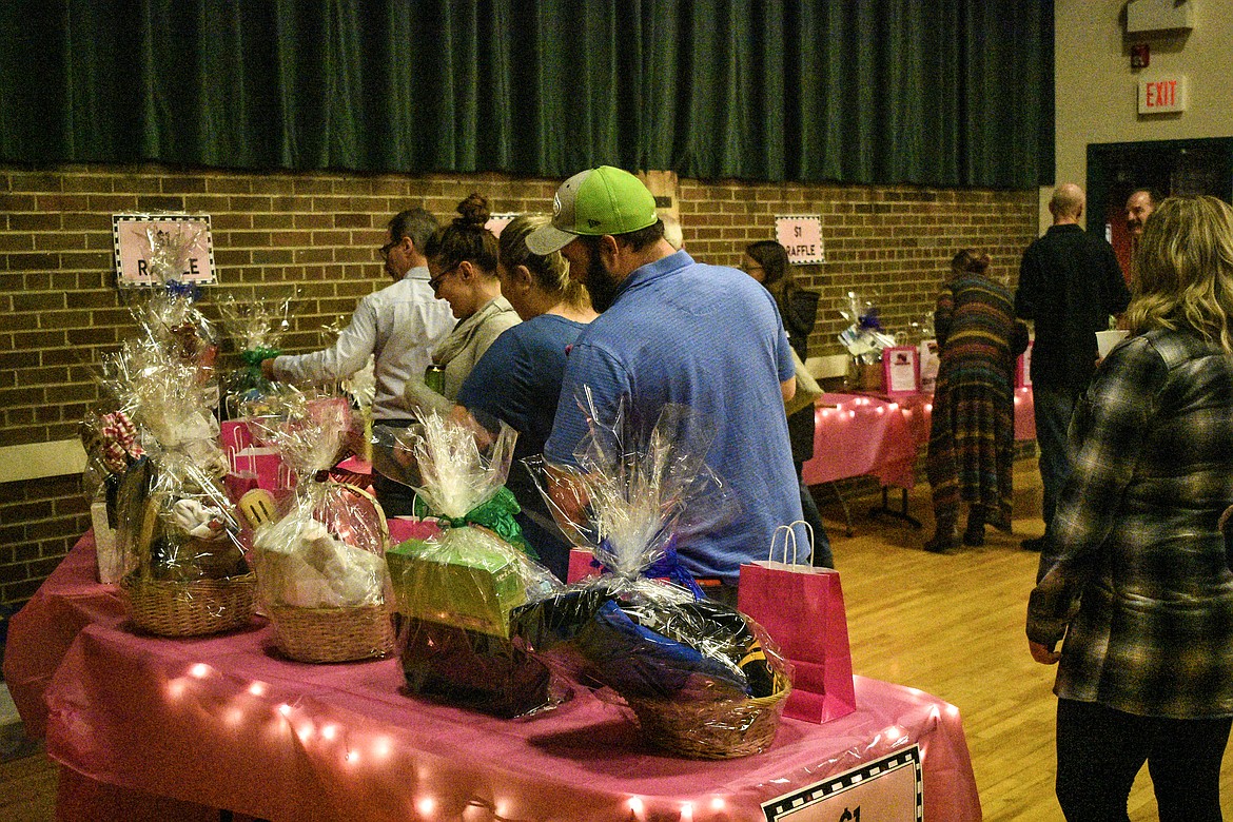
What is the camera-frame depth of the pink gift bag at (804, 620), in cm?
178.0
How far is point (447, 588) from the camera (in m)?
1.851
